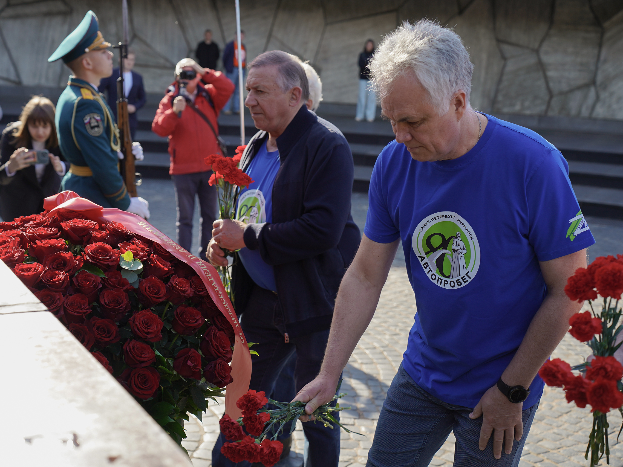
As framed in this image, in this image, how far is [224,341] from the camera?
182 cm

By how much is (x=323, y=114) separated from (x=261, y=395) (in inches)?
563

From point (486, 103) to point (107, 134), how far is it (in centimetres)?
1271

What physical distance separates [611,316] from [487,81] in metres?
14.9

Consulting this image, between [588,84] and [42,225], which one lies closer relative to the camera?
[42,225]

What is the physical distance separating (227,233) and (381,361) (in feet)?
7.16

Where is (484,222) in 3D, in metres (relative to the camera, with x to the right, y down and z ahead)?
(0.47, -0.03, 1.78)

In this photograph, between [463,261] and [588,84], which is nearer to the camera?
[463,261]

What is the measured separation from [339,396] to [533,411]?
0.57 metres

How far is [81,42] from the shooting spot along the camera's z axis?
3928mm

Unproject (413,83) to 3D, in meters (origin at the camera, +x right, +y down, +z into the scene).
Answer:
(0.26, -0.38, 1.67)

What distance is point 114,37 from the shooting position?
15.5 metres

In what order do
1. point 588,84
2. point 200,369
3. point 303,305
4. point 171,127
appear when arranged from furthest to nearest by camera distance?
point 588,84 → point 171,127 → point 303,305 → point 200,369

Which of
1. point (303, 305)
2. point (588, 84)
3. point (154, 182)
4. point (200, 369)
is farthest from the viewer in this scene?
point (588, 84)

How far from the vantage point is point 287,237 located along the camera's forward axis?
2628 millimetres

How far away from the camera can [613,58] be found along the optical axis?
14341 mm

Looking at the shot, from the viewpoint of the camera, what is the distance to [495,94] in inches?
604

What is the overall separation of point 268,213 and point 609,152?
10.7 m

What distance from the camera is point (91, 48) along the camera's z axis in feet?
13.0

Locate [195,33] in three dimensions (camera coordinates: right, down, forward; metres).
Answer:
(-2.75, -4.75, 15.61)

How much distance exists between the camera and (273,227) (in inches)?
105

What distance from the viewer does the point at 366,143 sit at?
507 inches

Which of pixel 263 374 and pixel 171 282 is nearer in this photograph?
pixel 171 282
